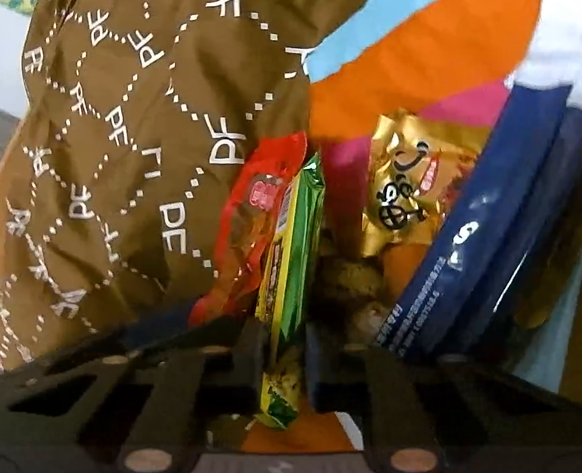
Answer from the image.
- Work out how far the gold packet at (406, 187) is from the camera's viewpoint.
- 17.0 cm
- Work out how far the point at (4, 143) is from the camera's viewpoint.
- 125.9 cm
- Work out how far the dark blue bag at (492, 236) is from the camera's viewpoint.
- 12.0 cm
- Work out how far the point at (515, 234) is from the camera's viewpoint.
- 11.7 cm
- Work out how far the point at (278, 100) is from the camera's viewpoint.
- 26.1 cm
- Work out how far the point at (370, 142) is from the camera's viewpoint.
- 19.8 cm
